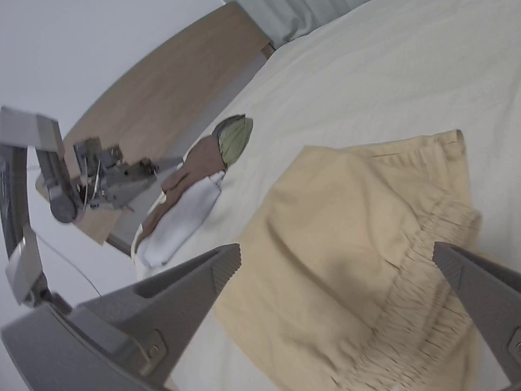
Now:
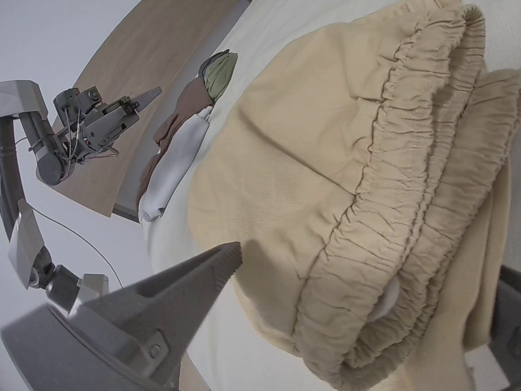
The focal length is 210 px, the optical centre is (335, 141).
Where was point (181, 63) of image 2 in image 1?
[195, 110]
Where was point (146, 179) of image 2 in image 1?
[150, 227]
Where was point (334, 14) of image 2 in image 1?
[352, 122]
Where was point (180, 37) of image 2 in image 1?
[197, 84]
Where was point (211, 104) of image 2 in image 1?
[224, 169]
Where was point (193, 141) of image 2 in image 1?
[204, 204]
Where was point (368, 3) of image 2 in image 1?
[384, 121]
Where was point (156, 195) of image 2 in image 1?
[160, 247]
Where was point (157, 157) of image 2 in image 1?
[164, 207]
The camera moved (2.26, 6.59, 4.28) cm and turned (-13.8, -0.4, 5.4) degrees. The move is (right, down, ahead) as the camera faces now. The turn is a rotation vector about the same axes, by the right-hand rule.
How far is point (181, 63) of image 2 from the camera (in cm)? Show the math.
Match in image 1: (195, 110)
Lens distortion: too large to triangulate
Estimated depth ≈ 84.5 cm
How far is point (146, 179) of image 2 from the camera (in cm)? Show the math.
Match in image 1: (150, 227)
Lens distortion: too large to triangulate
Estimated depth ≈ 43.0 cm
